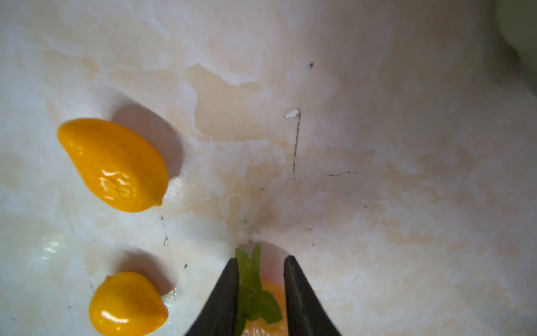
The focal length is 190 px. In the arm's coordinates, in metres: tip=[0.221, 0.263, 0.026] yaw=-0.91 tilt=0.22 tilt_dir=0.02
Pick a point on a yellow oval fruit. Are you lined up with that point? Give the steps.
Yellow oval fruit: at (122, 168)
Spot straight below the gripper: (259, 267)
Offset right in the image ≈ -0.049 m
Offset up in the image ≈ 0.054 m
Image right, in the arm's axes = (cos(yaw), sin(yaw)) = (cos(-0.91), sin(-0.91)) = (0.614, -0.790)
Image up, in the arm's axes = (-sin(yaw), cos(yaw)) = (0.790, 0.614)
Move = offset right · image right + offset up · image up = -0.049 · (0.614, -0.790) + 0.054 · (0.790, 0.614) = (0.013, 0.072) m
Goal = tip + move = (0.221, 0.263) + (0.013, 0.072) = (0.234, 0.335) m
Distance to move = √(0.013² + 0.072²) = 0.073 m
Lined up (within 0.02 m)? 0.073 ≥ 0.02, so no
